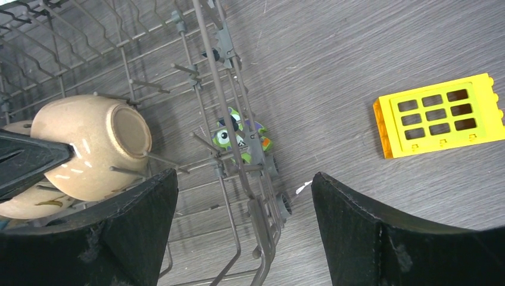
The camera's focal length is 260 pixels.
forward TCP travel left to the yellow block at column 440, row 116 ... 9.6 centimeters
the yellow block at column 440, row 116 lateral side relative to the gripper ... Right
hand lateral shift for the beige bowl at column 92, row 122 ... Left by 14.0 centimeters
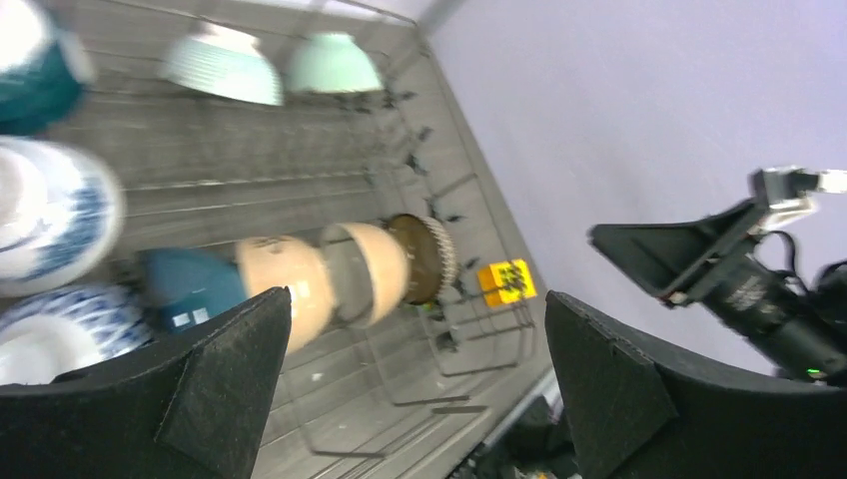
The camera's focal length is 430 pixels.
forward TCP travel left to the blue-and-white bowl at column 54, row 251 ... 9.8 centimeters
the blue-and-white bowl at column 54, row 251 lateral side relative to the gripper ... Left
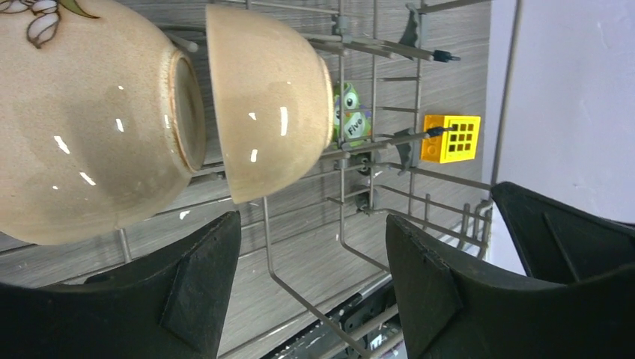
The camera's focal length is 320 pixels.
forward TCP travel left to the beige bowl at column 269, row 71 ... 5.7 centimeters
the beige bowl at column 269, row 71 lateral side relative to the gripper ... Left
